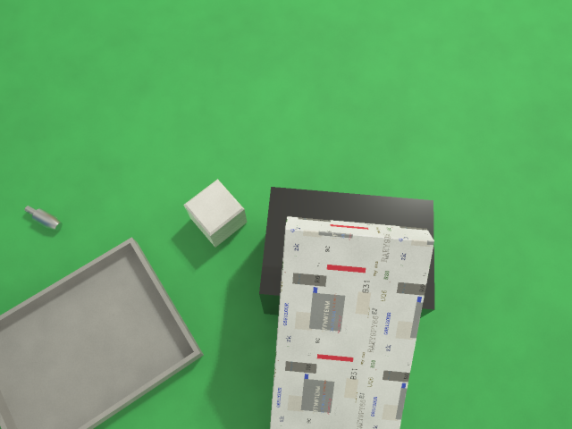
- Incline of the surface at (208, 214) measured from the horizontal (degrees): 0
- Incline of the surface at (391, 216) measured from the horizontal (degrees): 0
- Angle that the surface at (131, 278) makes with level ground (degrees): 0
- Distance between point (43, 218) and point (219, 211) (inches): 5.4
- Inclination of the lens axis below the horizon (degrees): 70
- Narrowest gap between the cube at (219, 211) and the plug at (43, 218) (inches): 3.9
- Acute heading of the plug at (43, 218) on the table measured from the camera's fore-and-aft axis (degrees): 62
